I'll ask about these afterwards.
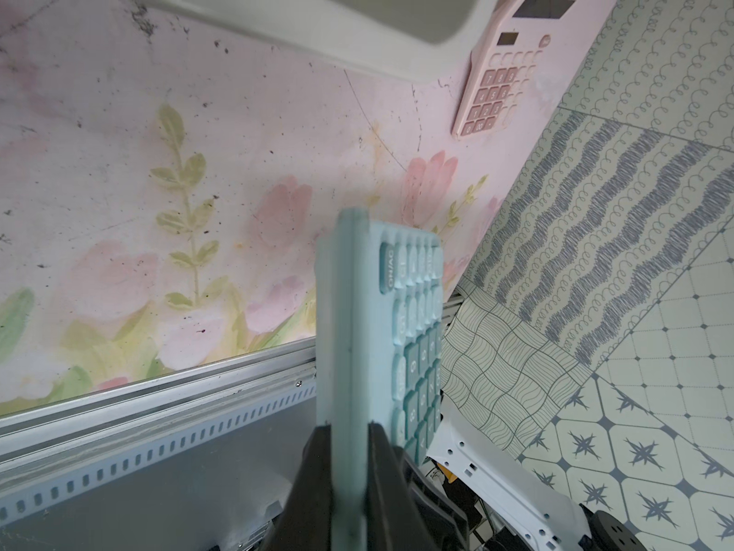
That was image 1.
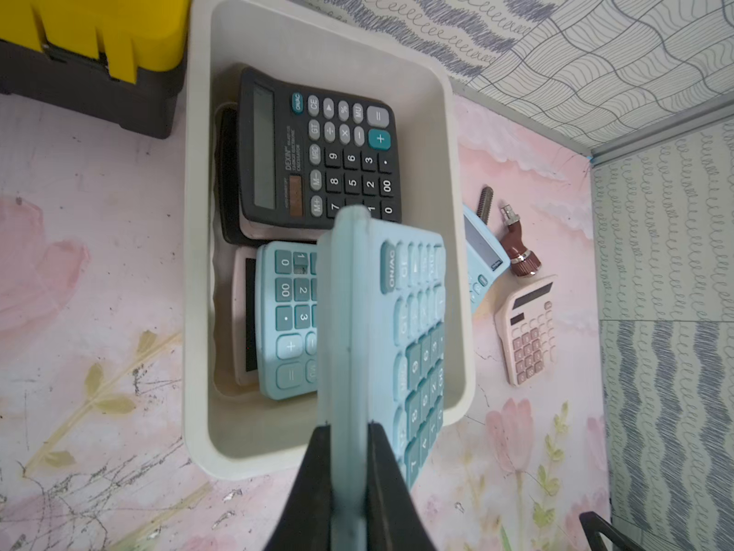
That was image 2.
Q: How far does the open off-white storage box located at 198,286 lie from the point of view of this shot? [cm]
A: 16.9 cm.
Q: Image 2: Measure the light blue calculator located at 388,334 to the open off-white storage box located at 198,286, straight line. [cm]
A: 11.6 cm.
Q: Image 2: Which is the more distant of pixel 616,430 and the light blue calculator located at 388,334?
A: Pixel 616,430.
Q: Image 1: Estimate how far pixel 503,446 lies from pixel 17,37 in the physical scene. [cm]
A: 86.5 cm.
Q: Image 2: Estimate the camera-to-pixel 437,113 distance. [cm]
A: 28.4 cm.
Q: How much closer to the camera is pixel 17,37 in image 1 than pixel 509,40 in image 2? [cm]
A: 32.0 cm.
